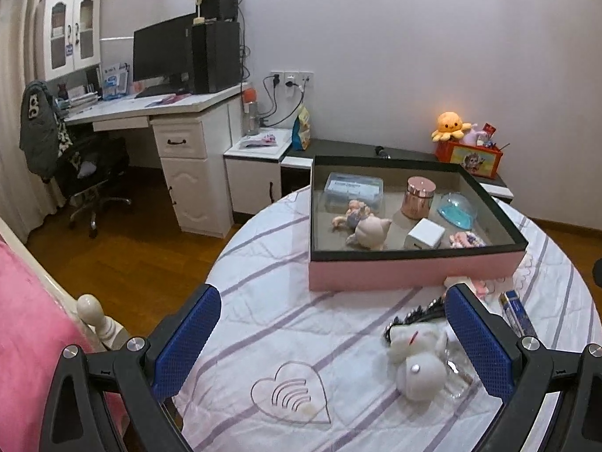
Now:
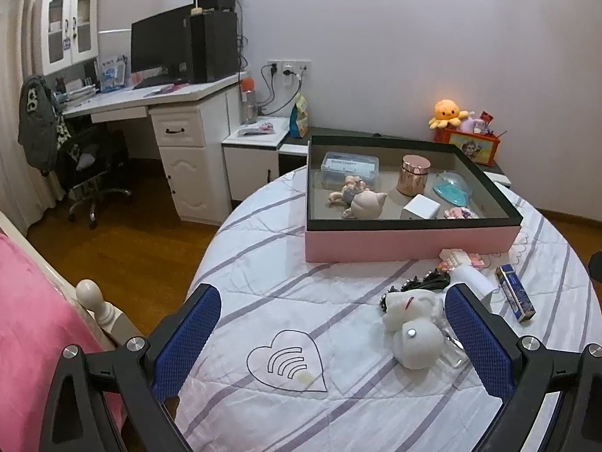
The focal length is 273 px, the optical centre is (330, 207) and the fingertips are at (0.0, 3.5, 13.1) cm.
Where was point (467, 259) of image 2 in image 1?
[472, 286]
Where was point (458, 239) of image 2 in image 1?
[462, 266]
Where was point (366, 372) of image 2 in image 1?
[370, 404]
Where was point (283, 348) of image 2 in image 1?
[287, 380]
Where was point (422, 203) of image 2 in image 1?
[427, 228]
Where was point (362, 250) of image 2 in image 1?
[366, 280]
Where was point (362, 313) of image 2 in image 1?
[365, 344]
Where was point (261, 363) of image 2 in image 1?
[265, 395]
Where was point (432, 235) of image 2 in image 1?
[437, 264]
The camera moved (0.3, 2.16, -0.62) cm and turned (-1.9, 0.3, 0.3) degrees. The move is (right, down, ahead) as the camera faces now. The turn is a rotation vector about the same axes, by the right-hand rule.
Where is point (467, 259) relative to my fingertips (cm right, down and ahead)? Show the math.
In image 1: (472, 286)
Lens distortion: too large to triangulate
Estimated depth ≈ 28.0 cm
Right of the camera ≈ 15.7 cm
Down from the camera ≈ 5.9 cm
From the fingertips = (right, down, depth) − fingertips = (15.7, 5.9, 28.0) − (0.0, 3.5, 13.1) = (15.7, 2.4, 14.9) cm
If I closed now, would that point be between the fingertips? no
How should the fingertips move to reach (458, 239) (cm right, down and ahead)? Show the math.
In image 1: (462, 266)
Lens distortion: too large to triangulate
Estimated depth ≈ 29.5 cm
Right of the camera ≈ 15.1 cm
Down from the camera ≈ 3.7 cm
From the fingertips = (right, down, depth) − fingertips = (15.1, 3.7, 29.5) − (0.0, 3.5, 13.1) = (15.1, 0.2, 16.4) cm
If I closed now, would that point be between the fingertips? no
